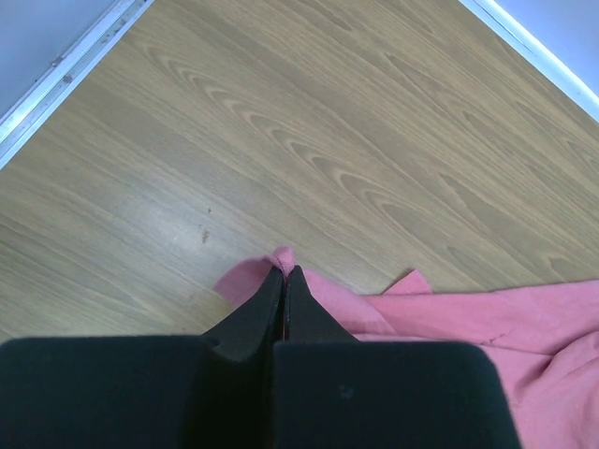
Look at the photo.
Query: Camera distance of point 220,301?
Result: 13.5 inches
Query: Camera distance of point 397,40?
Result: 17.5 inches
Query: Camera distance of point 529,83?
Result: 19.7 inches
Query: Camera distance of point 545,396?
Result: 16.4 inches
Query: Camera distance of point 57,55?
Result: 14.0 inches
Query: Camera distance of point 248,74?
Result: 15.0 inches
